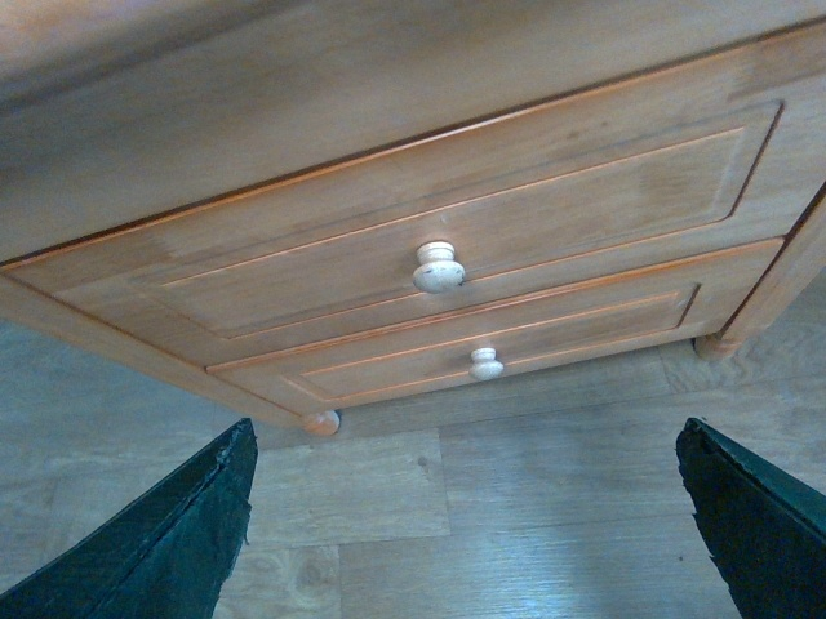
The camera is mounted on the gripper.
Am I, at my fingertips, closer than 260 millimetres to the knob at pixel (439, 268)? yes
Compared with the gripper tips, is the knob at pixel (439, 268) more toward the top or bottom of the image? top
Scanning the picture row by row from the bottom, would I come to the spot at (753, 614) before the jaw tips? yes
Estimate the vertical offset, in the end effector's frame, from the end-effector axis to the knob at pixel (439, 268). down: 29 millimetres
